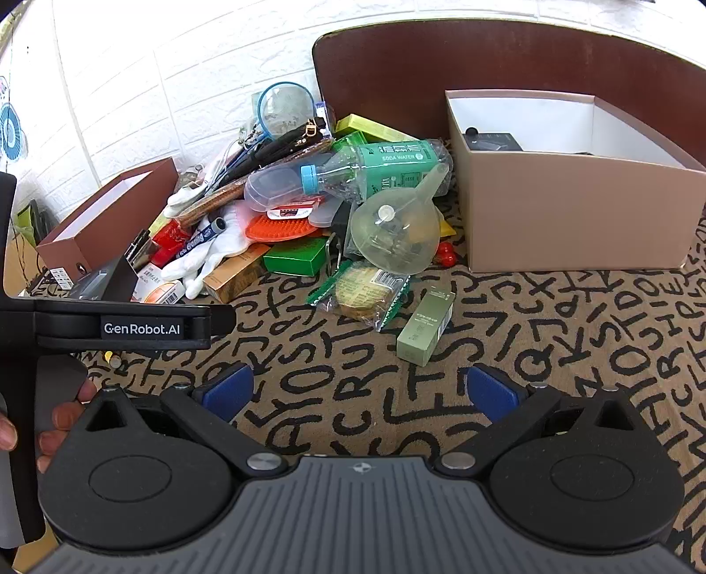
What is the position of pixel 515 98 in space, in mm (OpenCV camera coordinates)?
(241, -296, 418)

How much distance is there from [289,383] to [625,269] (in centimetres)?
33.7

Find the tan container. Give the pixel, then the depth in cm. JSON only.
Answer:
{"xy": [574, 212], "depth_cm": 23.3}

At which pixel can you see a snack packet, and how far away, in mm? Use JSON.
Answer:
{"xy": [362, 292], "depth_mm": 282}

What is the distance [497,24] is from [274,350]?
1.773ft

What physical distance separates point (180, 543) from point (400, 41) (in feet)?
1.848

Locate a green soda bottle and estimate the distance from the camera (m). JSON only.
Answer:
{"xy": [380, 164], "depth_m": 0.311}

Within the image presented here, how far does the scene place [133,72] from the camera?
458 millimetres

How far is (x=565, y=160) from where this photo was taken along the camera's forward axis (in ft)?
0.674

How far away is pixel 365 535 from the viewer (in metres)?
0.039

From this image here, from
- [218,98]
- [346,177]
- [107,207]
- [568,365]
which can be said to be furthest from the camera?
[218,98]

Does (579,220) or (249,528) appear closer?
(249,528)

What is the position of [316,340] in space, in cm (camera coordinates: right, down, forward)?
(-3.8, 4.5, 27.5)

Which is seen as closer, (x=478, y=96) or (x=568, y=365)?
(x=568, y=365)

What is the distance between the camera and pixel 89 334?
0.095m

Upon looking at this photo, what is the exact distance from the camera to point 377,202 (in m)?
0.301

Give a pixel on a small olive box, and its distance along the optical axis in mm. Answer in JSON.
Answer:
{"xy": [426, 327], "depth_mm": 235}

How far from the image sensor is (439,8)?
0.369 metres

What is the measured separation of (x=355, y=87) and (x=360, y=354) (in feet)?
1.409

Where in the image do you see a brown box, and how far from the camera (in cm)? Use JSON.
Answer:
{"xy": [110, 208], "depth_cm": 41.4}

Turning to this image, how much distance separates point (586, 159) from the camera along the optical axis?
0.199 m

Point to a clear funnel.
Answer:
(397,230)

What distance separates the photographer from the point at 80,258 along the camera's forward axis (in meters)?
0.374
